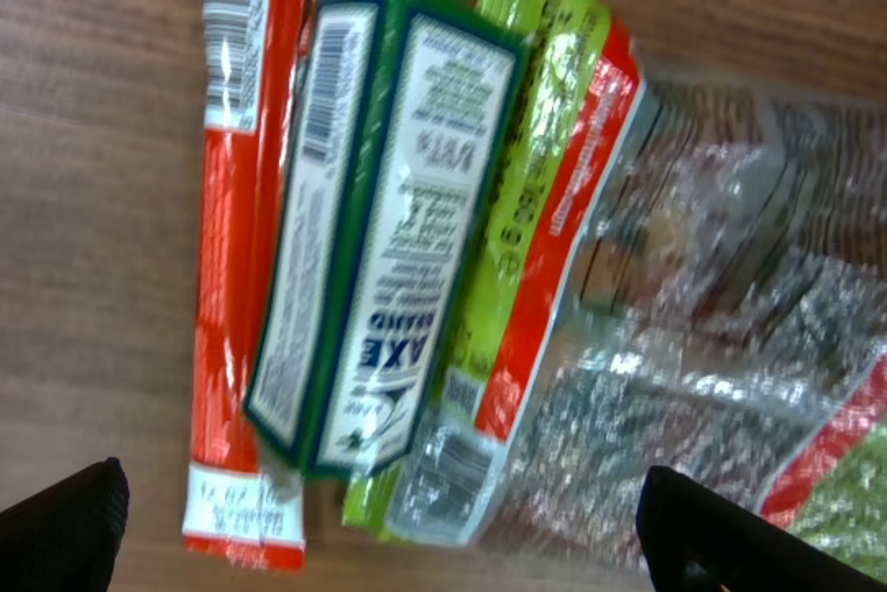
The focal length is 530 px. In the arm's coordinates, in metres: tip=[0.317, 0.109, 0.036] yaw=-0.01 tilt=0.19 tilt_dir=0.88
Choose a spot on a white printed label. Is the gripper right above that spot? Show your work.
White printed label: at (455, 76)
Spot straight below the gripper: (373, 443)
Error right in the picture ≈ 0.014 m
Error up in the picture ≈ 0.070 m
Picture right, in the arm's axes = (cos(yaw), sin(yaw)) = (cos(-0.01), sin(-0.01)) = (1.000, -0.010)
Picture up, in the arm's axes = (-sin(yaw), cos(yaw)) = (0.010, 1.000)
Move = error right · picture right + error up · picture up = 0.014 · (1.000, -0.010) + 0.070 · (0.010, 1.000) = (0.015, 0.070) m
Target = tip + move = (0.317, 0.109) + (0.015, 0.070) = (0.332, 0.179) m
Distance to move = √(0.015² + 0.070²) = 0.072 m
Lined up (within 0.02 m)? 0.072 ≥ 0.02, so no
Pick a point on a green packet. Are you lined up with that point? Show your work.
Green packet: at (414, 76)
Spot straight below the gripper: (373, 443)
Error right in the picture ≈ 0.007 m
Error up in the picture ≈ 0.069 m
Picture right, in the arm's axes = (cos(yaw), sin(yaw)) = (cos(-0.01), sin(-0.01)) = (1.000, -0.010)
Picture up, in the arm's axes = (-sin(yaw), cos(yaw)) = (0.010, 1.000)
Move = error right · picture right + error up · picture up = 0.007 · (1.000, -0.010) + 0.069 · (0.010, 1.000) = (0.008, 0.069) m
Target = tip + move = (0.317, 0.109) + (0.008, 0.069) = (0.325, 0.178) m
Distance to move = √(0.008² + 0.069²) = 0.069 m
Lined up (within 0.02 m)? 0.069 ≥ 0.02, so no
